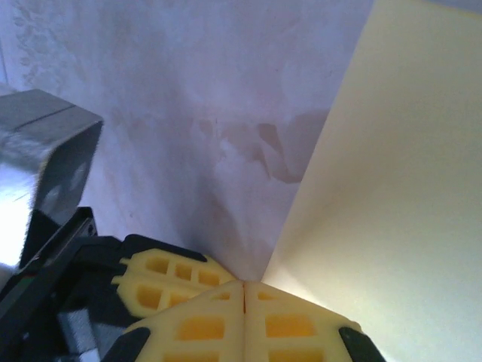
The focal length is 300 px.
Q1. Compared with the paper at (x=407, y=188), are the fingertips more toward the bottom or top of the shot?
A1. bottom

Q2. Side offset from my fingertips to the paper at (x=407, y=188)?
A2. 4.5 centimetres right

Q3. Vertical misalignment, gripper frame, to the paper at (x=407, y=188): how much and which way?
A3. 3.6 centimetres up

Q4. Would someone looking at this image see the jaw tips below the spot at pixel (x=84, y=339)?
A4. no

